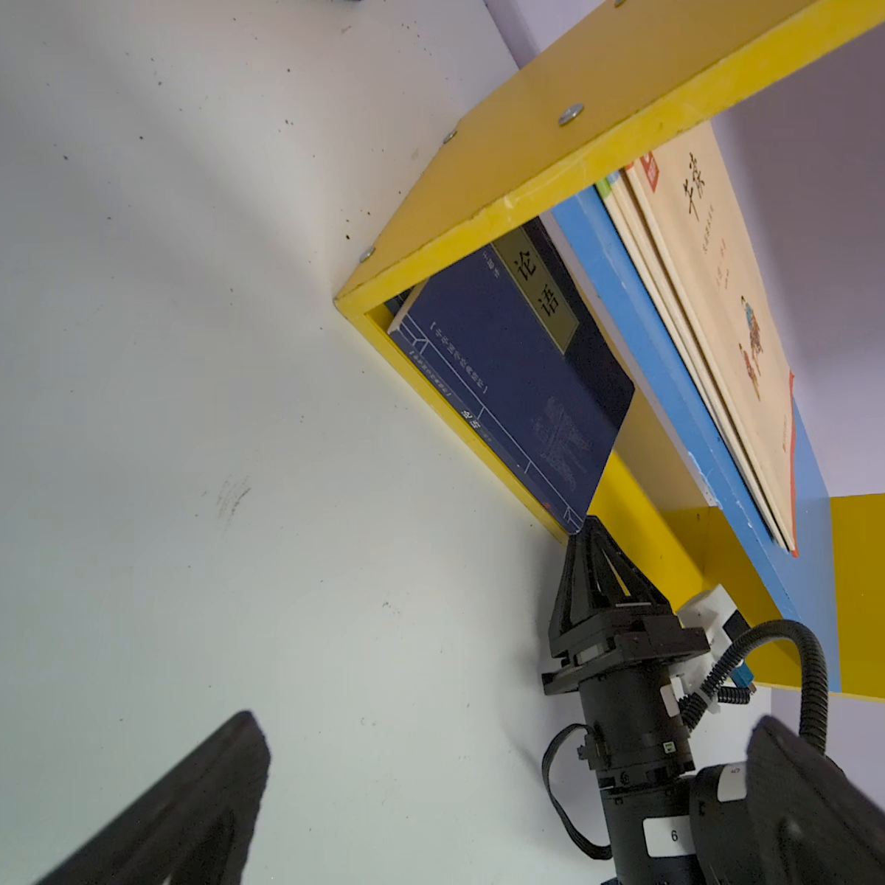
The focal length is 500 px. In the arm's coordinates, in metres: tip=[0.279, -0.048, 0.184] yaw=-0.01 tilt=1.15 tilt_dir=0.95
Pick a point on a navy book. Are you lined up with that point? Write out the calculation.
Navy book: pixel (494, 327)
Going straight down, the gripper lands at: (175, 698)
Error right in the image ≈ 0.118 m
Error up in the image ≈ 0.195 m
Image right, in the arm's axes = (cos(yaw), sin(yaw)) = (cos(-0.01), sin(-0.01)) = (1.000, -0.010)
Image up, in the arm's axes = (-sin(yaw), cos(yaw)) = (0.010, 1.000)
Move = error right * image right + error up * image up = 0.118 * (1.000, -0.010) + 0.195 * (0.010, 1.000) = (0.120, 0.194) m
Goal = tip + move = (0.279, -0.048) + (0.120, 0.194) = (0.399, 0.146) m
Length of the move = sqrt(0.120^2 + 0.194^2) = 0.228 m
Lined up (within 0.02 m)? 0.228 >= 0.02, so no
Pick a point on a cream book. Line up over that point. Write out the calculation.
Cream book: pixel (681, 186)
Going straight down, the gripper lands at: (175, 698)
Error right in the image ≈ 0.108 m
Error up in the image ≈ 0.211 m
Image right, in the arm's axes = (cos(yaw), sin(yaw)) = (cos(-0.01), sin(-0.01)) = (1.000, -0.010)
Image up, in the arm's axes = (-sin(yaw), cos(yaw)) = (0.010, 1.000)
Move = error right * image right + error up * image up = 0.108 * (1.000, -0.010) + 0.211 * (0.010, 1.000) = (0.110, 0.210) m
Goal = tip + move = (0.279, -0.048) + (0.110, 0.210) = (0.389, 0.162) m
Length of the move = sqrt(0.110^2 + 0.210^2) = 0.237 m
Lined up before the move (within 0.02 m)? 0.237 >= 0.02, so no
